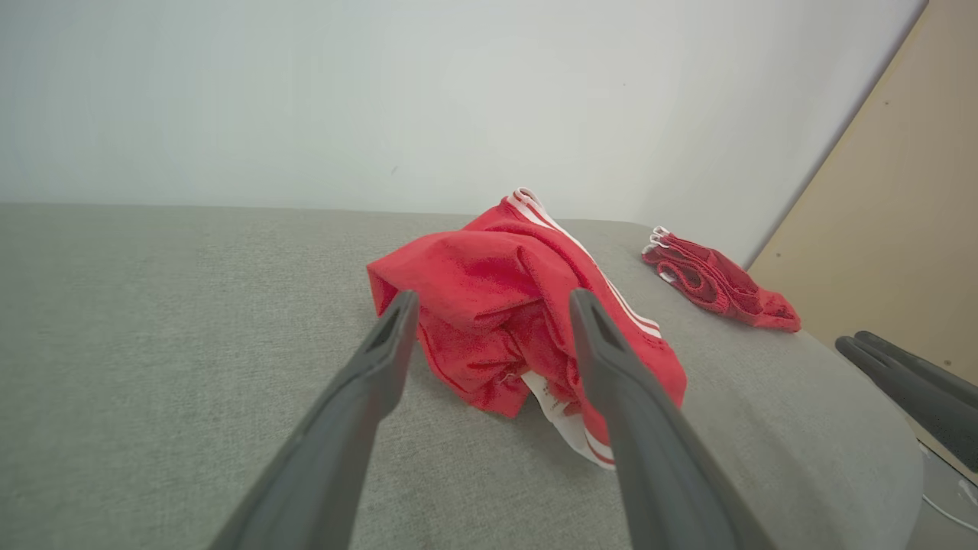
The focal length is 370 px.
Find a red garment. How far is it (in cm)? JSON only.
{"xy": [694, 268], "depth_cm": 43.3}
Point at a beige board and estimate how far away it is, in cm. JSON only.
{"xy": [867, 258], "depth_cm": 103.7}
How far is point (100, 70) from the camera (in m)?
0.359
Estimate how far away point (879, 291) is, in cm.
102.0
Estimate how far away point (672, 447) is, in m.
0.063
